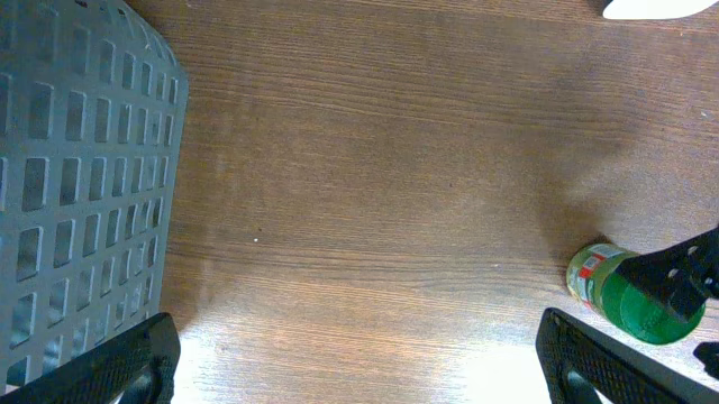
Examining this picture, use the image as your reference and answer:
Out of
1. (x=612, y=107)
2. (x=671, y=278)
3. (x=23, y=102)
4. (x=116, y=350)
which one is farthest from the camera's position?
(x=612, y=107)

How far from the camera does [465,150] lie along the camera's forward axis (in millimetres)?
360

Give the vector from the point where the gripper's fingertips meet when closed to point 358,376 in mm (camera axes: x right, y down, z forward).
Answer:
(-2, 151, 291)

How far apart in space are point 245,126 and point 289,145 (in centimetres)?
4.7

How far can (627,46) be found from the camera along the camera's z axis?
34.7 centimetres

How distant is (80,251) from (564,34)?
43.8 cm

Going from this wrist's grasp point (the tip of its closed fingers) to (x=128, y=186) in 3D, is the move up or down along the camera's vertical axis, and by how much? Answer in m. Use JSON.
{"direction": "up", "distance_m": 0.046}

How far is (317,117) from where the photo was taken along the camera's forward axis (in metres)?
0.360

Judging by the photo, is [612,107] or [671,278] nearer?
[671,278]

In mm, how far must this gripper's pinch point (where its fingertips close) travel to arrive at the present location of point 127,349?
52

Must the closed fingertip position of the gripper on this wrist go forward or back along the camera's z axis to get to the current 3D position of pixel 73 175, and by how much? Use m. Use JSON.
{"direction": "forward", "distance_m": 0.117}

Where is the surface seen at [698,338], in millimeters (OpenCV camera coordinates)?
(348, 140, 373)

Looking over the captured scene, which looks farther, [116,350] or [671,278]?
[671,278]

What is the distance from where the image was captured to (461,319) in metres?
0.377

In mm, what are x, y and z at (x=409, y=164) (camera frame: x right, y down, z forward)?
(48, -38, 363)

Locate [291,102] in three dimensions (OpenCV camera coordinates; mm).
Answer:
(-69, -99, 359)

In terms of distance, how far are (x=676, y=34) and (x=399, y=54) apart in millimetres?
265

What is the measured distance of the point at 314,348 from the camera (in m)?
0.384

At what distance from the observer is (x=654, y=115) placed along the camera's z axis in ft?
1.156

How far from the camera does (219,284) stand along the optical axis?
0.379 metres

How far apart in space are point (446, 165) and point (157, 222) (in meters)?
0.284

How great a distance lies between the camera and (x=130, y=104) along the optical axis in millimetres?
258

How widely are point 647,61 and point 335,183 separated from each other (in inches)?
12.77

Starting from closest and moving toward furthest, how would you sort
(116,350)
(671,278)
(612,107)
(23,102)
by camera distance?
(116,350) < (23,102) < (671,278) < (612,107)

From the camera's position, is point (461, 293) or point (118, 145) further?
point (461, 293)

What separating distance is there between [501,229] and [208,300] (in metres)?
0.311

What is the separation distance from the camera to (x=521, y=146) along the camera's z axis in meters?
0.359
